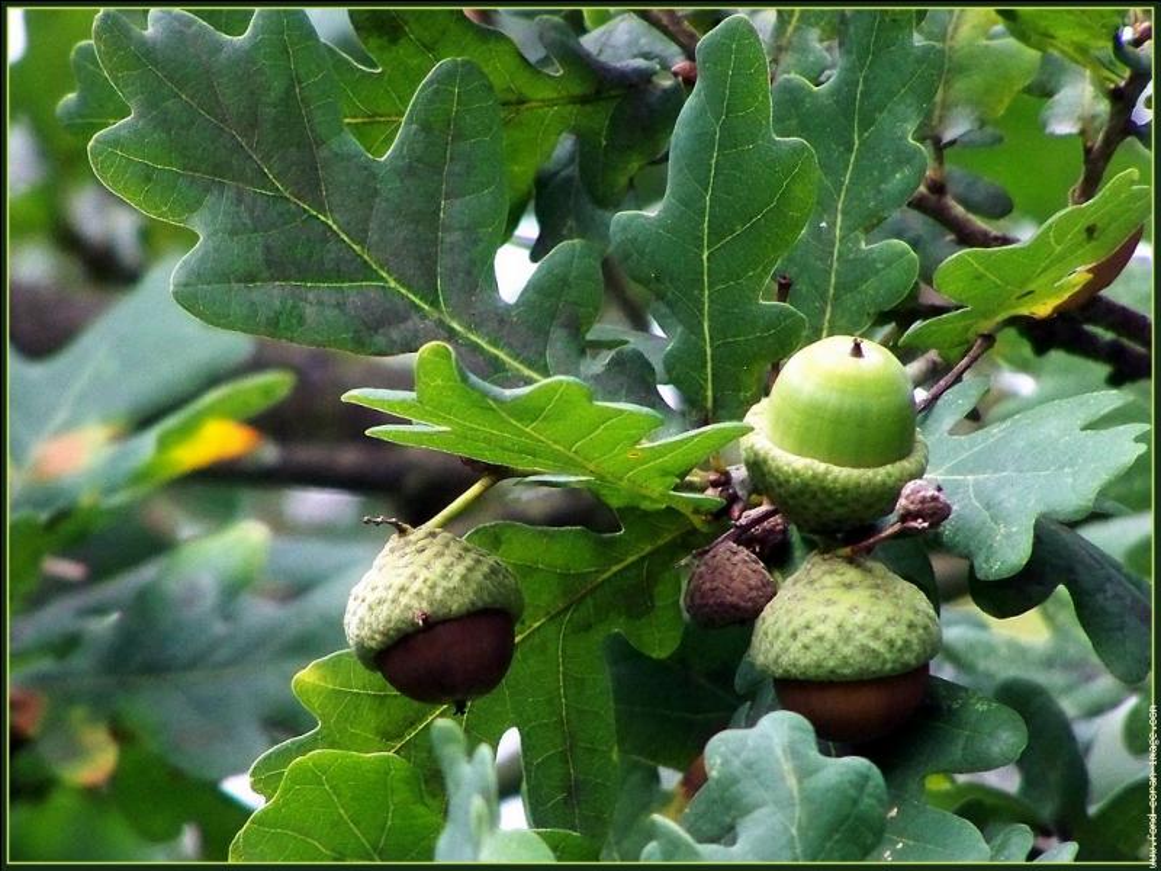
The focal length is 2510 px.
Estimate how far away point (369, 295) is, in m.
0.276
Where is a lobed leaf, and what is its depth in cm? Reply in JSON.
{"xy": [539, 669], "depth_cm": 28.9}
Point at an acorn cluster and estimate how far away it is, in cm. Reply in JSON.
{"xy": [797, 620], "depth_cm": 25.7}
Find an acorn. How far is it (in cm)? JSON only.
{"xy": [835, 436], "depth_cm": 25.9}
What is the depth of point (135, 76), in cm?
27.1
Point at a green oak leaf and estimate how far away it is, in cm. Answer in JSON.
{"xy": [325, 198], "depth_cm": 27.5}
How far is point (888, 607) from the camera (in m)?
0.257
